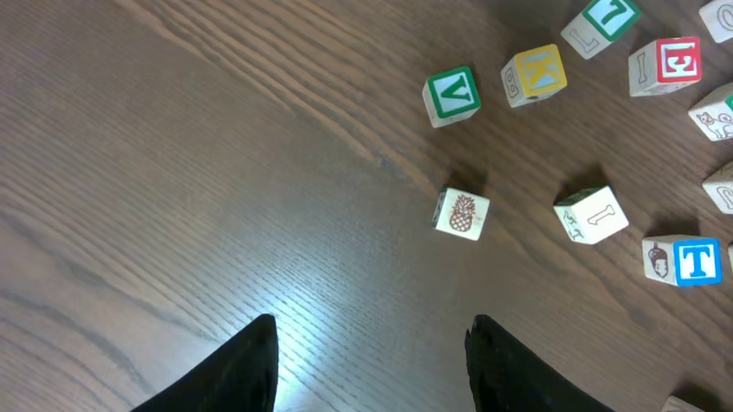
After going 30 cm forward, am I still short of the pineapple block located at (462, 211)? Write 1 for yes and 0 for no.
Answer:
0
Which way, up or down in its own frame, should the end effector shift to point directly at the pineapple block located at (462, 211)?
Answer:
down
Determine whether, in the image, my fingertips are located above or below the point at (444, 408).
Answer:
above
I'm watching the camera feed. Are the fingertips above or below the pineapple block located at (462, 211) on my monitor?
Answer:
below
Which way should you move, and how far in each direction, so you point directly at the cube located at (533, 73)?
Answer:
11.1 cm right, 4.3 cm up
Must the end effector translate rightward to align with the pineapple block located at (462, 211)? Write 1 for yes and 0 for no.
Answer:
1
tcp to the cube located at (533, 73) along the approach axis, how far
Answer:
about 19.3 cm
